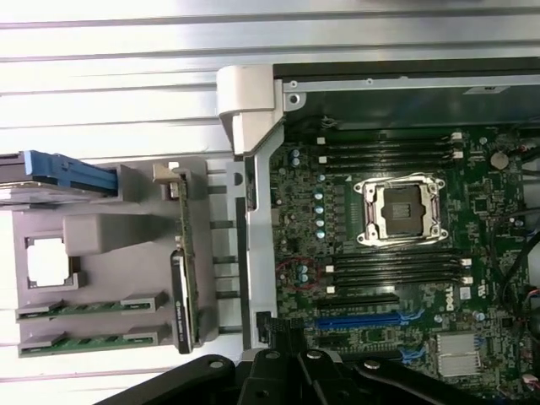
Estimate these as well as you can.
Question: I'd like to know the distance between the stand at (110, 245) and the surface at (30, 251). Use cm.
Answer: Measured in 3D, the distance from the stand at (110, 245) to the surface at (30, 251) is 17.1 cm.

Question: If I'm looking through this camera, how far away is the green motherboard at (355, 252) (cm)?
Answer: Relative to the camera, the green motherboard at (355, 252) sits at a depth of 36.2 cm.

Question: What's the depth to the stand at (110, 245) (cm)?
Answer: The camera's distance to the stand at (110, 245) comes out to 24.9 cm.

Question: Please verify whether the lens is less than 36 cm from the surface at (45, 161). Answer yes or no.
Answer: yes

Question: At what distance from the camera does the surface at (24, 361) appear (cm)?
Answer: From the viewpoint of this photo, the surface at (24, 361) is 36.8 cm away.

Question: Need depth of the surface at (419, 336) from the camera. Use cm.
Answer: The photo places the surface at (419, 336) at a depth of 36.3 cm.

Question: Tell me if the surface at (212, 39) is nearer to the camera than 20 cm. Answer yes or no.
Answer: no

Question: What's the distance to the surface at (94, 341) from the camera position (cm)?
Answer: The distance from the camera to the surface at (94, 341) is 35.2 cm.

